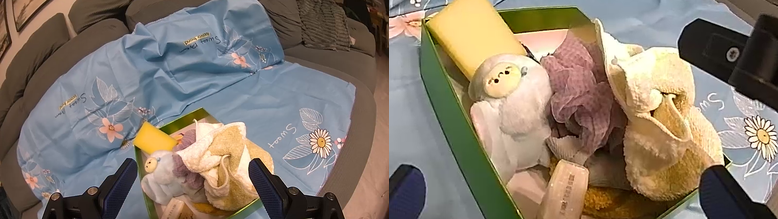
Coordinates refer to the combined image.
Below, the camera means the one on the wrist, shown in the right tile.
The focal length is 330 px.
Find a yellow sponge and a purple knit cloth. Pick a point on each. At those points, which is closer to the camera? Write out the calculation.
Yellow sponge: at (473, 31), depth ≈ 30.4 cm
Purple knit cloth: at (580, 93), depth ≈ 25.1 cm
Depths: 25.1 < 30.4
Closer to the camera: purple knit cloth
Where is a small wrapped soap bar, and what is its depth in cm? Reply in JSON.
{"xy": [562, 200], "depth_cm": 19.6}
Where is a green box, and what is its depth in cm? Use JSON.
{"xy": [479, 152], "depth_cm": 21.7}
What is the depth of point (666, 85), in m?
0.254
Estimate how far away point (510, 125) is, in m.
0.249
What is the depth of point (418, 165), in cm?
26.7
